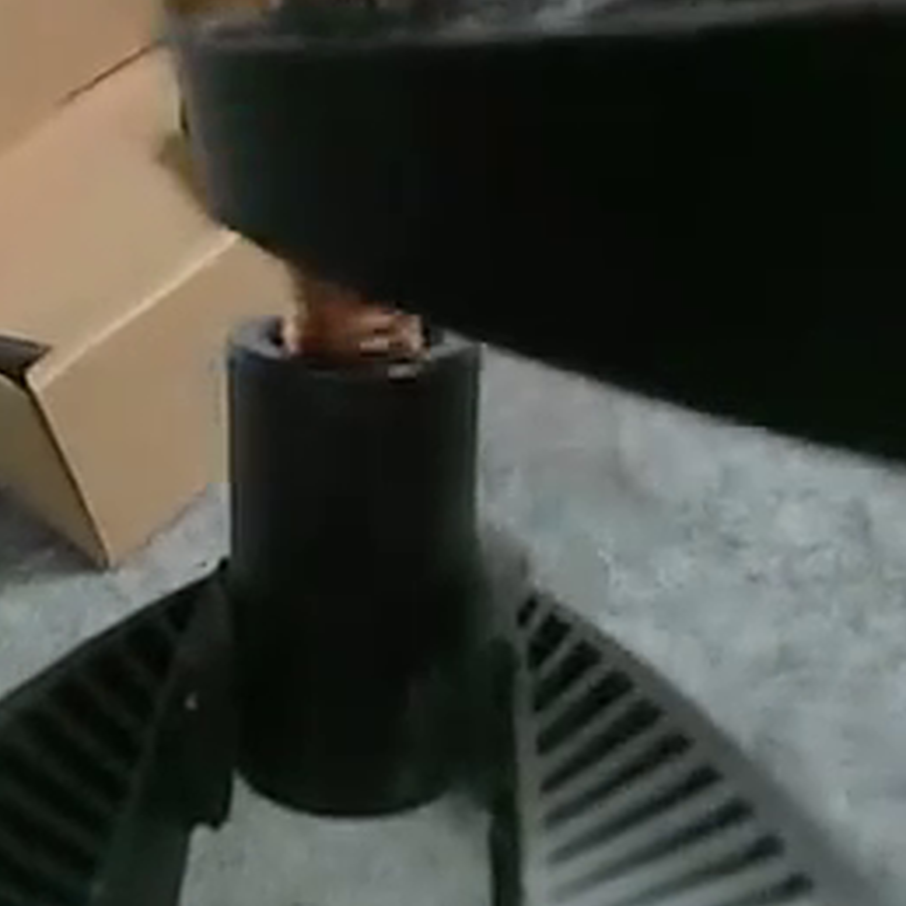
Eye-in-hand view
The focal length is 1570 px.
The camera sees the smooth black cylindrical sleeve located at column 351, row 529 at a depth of 11.1 centimeters.
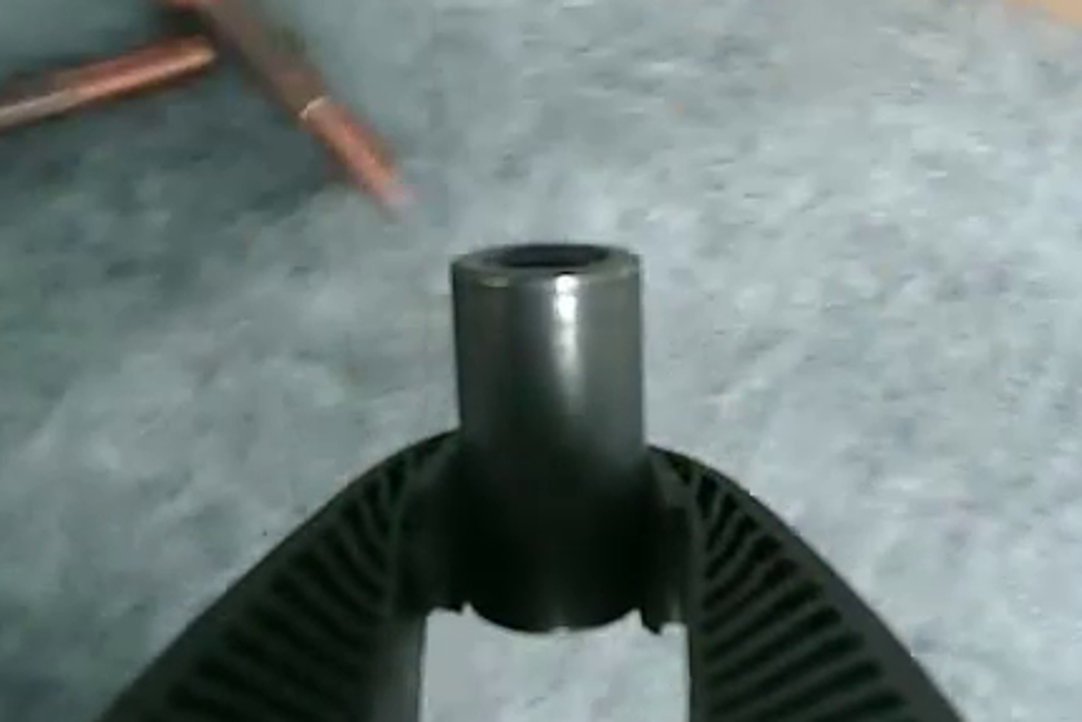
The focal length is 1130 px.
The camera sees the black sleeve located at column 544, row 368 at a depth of 10.2 centimeters.
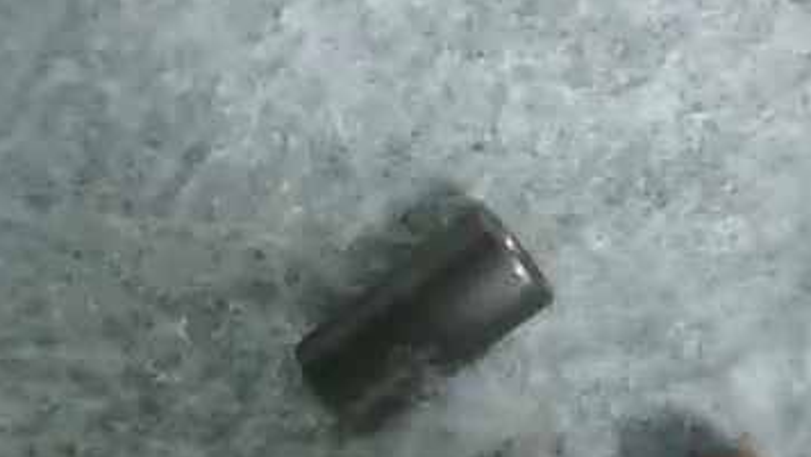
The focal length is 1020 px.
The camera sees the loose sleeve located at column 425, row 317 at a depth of 13.9 centimeters.
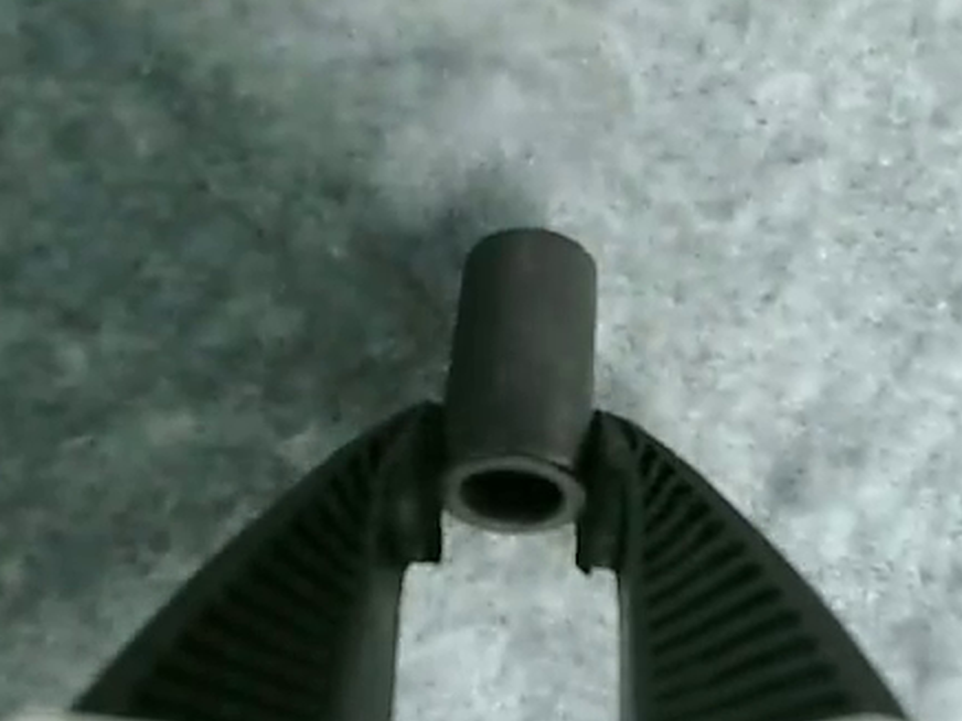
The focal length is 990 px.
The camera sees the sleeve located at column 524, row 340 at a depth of 11.9 centimeters.
